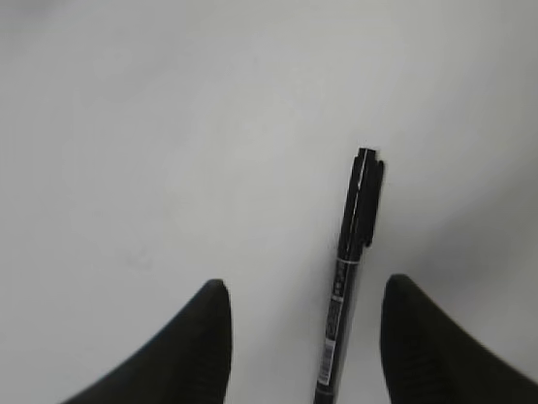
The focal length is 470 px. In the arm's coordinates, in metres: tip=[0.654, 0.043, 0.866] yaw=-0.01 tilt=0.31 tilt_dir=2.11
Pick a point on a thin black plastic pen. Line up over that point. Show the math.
Thin black plastic pen: at (347, 291)
Where the gripper would land: (337, 241)
Gap right in the image: about 0.005 m
Gap up in the image: about -0.022 m
Image right, in the arm's axes = (cos(yaw), sin(yaw)) = (cos(-0.01), sin(-0.01)) = (1.000, -0.010)
Image up, in the arm's axes = (-sin(yaw), cos(yaw)) = (0.010, 1.000)
Move = gap right * image right + gap up * image up = 0.005 * (1.000, -0.010) + (-0.022) * (0.010, 1.000) = (0.005, -0.022) m
Goal = tip + move = (0.654, 0.043) + (0.005, -0.022) = (0.659, 0.021) m
Distance to move = sqrt(0.005^2 + (-0.022)^2) = 0.023 m
Lined up before moving (within 0.02 m)? 0.023 >= 0.02, so no
